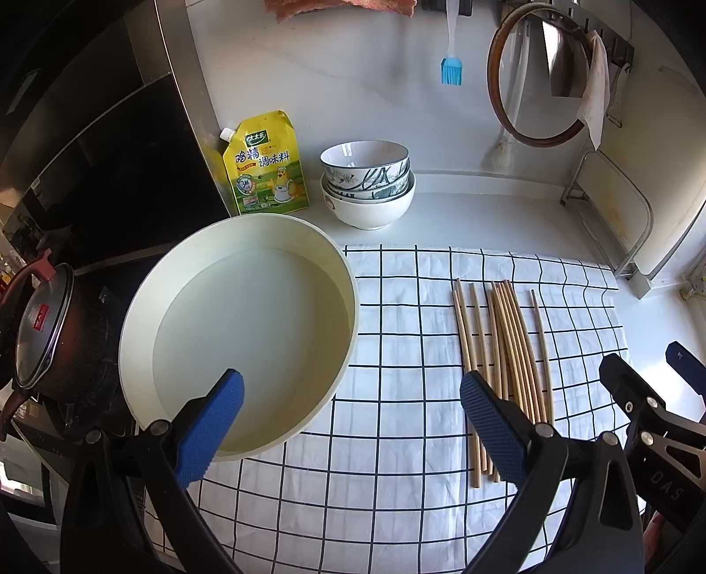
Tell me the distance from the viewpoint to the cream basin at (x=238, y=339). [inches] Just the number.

11.4

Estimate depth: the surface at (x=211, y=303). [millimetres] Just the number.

318

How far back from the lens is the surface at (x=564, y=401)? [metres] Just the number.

0.238

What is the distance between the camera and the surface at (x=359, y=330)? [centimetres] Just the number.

31.4

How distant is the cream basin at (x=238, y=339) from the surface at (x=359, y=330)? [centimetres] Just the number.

14.1

